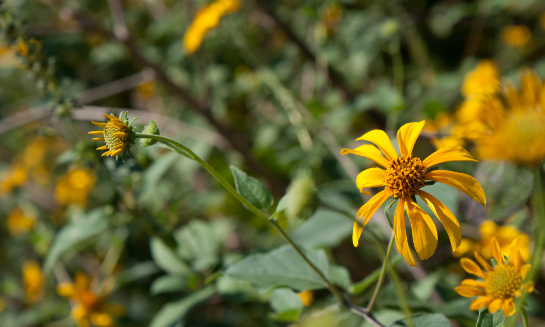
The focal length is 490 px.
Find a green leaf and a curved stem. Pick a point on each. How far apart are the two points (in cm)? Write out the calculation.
Green leaf: pixel (280, 270), depth ≈ 21.3 cm
Curved stem: pixel (381, 276), depth ≈ 17.5 cm
Difference across the image ≈ 3.6 cm
Depth difference = 21.3 − 17.5 = 3.8 cm
Total distance = √(difference across the image² + depth difference²) = √(3.6² + 3.8²) = 5.2 cm
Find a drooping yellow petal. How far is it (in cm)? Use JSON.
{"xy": [402, 233], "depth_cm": 17.0}
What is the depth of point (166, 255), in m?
0.30
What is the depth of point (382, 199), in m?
0.18
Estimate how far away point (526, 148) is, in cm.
15.4
